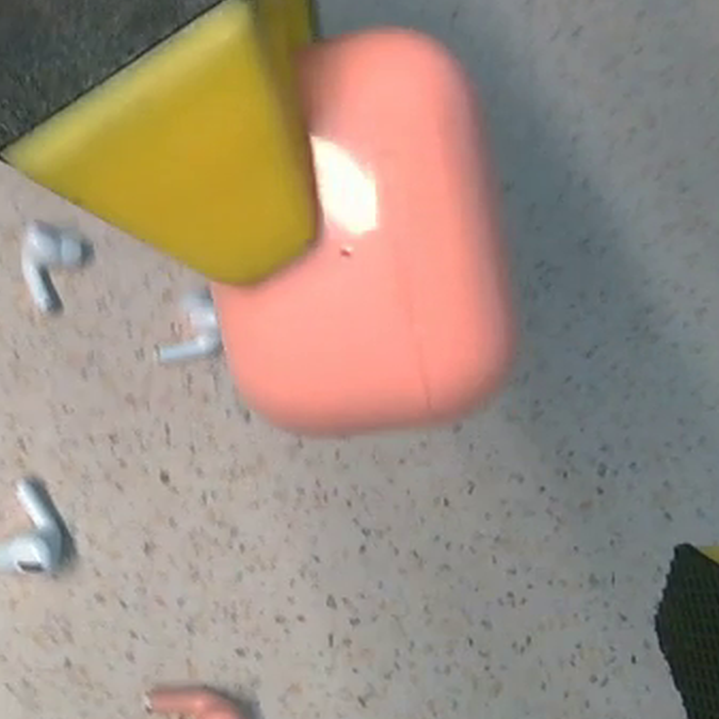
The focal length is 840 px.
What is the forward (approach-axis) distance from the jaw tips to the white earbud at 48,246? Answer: 21.7cm.
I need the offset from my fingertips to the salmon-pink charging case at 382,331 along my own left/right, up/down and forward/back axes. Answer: Right by 1.9cm, then up by 1.3cm, then forward by 3.6cm.
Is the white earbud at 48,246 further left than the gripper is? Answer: Yes.
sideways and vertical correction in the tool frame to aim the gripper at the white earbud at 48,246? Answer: Left by 7.5cm, then down by 5.4cm.
